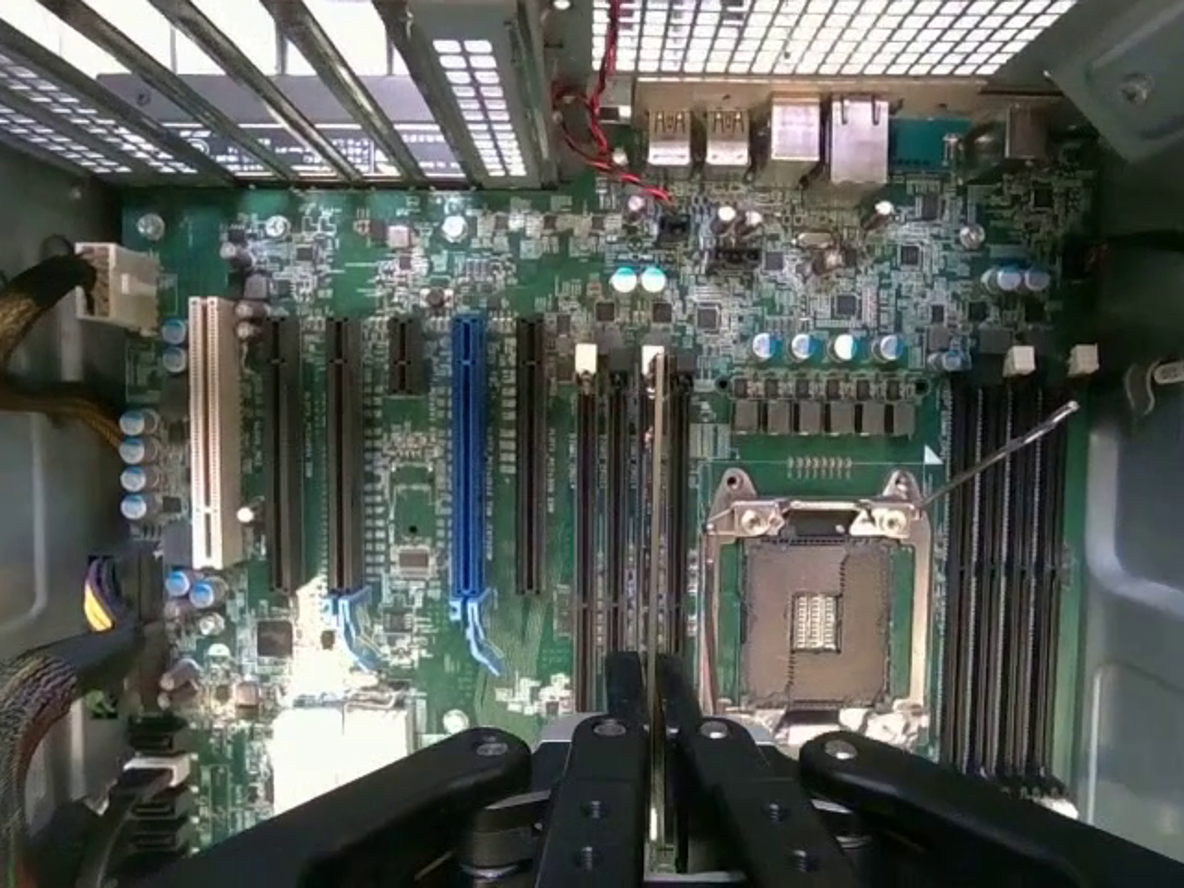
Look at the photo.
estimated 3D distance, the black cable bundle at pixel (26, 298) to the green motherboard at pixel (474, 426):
11.9 centimetres
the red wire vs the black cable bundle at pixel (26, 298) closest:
the black cable bundle
